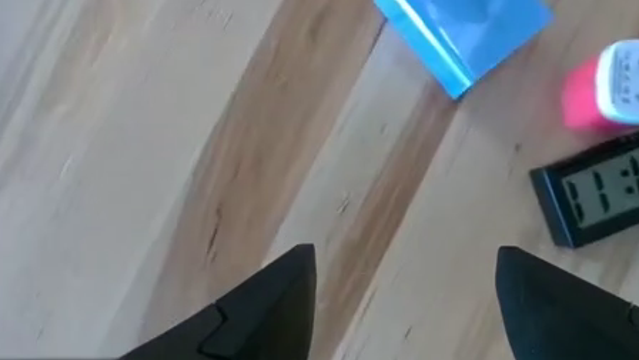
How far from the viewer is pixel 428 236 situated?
0.193 metres

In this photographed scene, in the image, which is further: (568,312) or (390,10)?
(390,10)

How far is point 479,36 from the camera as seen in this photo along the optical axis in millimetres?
169

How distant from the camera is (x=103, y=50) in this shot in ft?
0.669

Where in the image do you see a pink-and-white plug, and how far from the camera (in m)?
(626, 85), 0.159 m

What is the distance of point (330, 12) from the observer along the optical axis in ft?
0.658

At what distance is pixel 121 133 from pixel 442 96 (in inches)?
5.37

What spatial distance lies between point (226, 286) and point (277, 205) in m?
0.040

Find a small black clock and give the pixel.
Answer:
(619, 186)

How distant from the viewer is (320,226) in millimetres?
195

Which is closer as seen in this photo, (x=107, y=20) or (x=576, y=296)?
(x=576, y=296)

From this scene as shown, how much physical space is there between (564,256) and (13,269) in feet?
0.758

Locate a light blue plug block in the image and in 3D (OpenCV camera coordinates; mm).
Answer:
(459,6), at (53, -65, 170)

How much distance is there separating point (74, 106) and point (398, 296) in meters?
0.157

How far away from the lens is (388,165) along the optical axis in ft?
0.641

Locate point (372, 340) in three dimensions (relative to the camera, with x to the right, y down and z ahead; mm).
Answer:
(23, 67, 191)

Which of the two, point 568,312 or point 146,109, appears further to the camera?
point 146,109

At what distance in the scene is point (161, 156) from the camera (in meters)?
0.200

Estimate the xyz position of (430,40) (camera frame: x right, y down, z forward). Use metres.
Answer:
(0.042, -0.053, 0.174)

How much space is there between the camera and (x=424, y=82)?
0.197 meters
